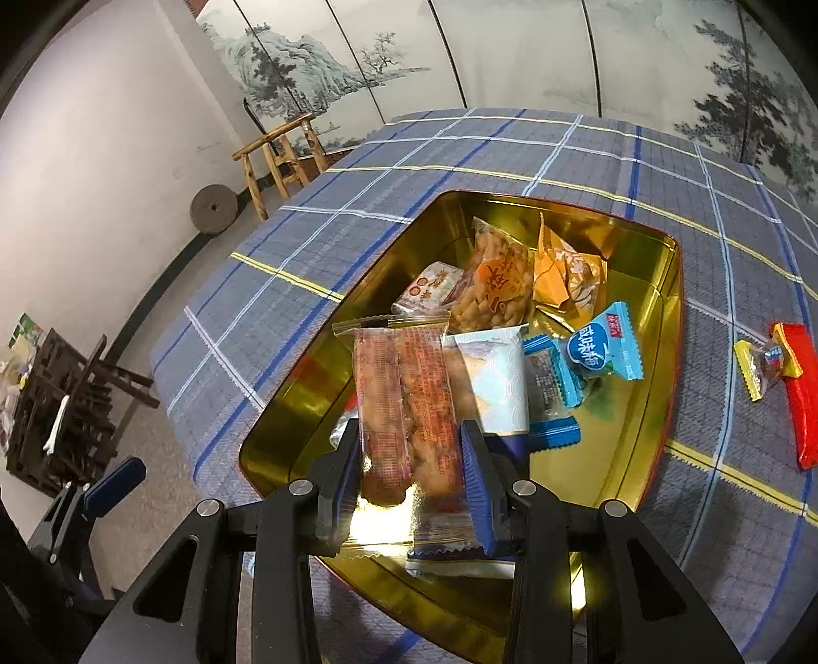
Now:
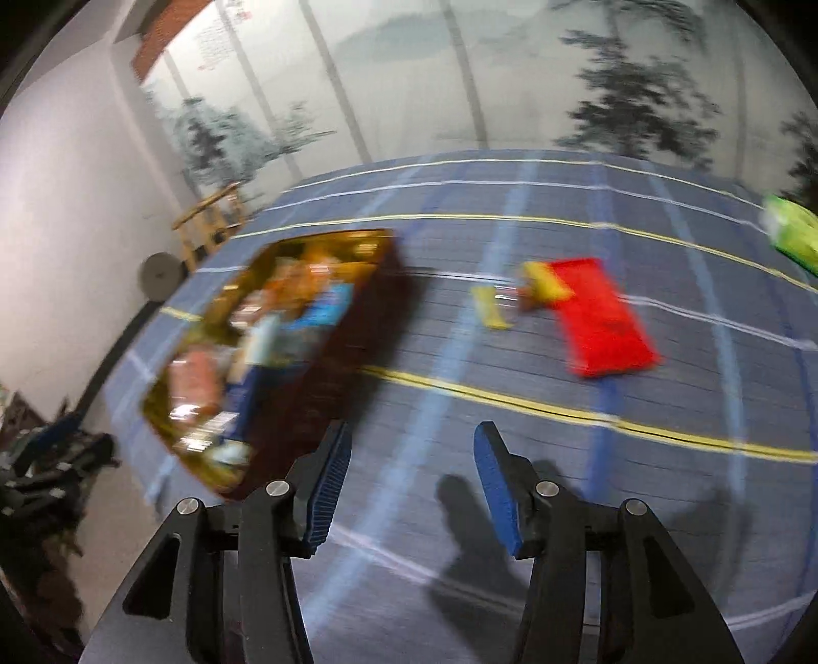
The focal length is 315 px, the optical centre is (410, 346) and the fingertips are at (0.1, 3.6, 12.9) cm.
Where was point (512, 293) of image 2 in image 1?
[761, 356]
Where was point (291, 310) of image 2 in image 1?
[513, 312]
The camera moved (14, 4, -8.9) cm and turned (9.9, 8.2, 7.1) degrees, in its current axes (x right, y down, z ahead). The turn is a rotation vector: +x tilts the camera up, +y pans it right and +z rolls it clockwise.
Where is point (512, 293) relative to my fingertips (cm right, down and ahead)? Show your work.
Same point in image 1: (761, 356)
Lens distortion: too large to triangulate
Depth by eye ≈ 21.5 cm
Right of the camera ≈ 7.3 cm
Down from the camera ≈ -3.8 cm
From the fingertips = (right, down, depth) - fingertips = (7.3, -3.8, 21.5) - (0.1, 3.6, 12.9) = (7.2, -7.4, 8.6) cm
Between the fingers? no
